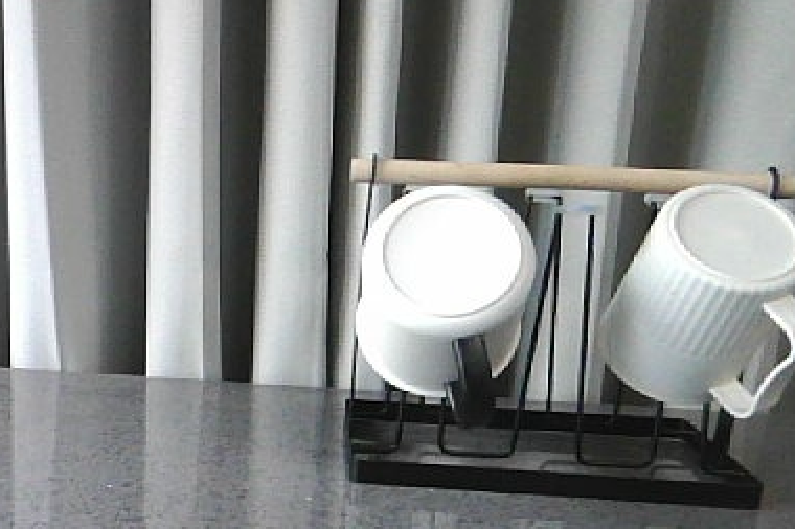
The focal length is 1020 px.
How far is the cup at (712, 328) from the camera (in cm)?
52.4
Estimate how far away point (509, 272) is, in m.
0.514
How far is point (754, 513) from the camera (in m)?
0.561
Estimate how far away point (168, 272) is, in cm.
77.0
